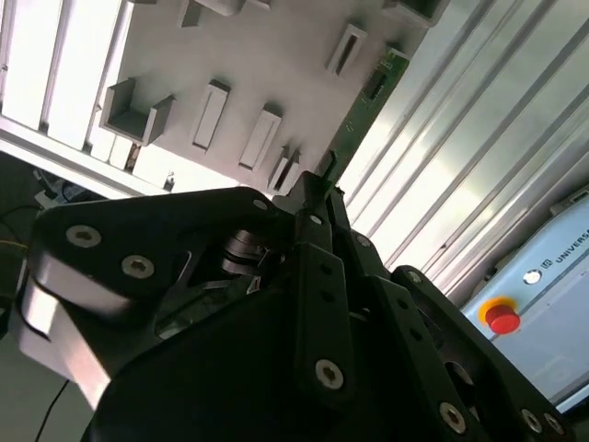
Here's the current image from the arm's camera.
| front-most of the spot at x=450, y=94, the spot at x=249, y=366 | The spot at x=249, y=366. |
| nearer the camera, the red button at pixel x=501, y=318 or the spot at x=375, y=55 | The spot at x=375, y=55. |
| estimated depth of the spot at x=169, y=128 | 31.5 centimeters. |
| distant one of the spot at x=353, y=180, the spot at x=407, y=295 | The spot at x=353, y=180. |
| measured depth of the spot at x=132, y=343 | 6.8 centimeters. |
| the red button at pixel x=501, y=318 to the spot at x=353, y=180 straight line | 19.7 centimeters. |
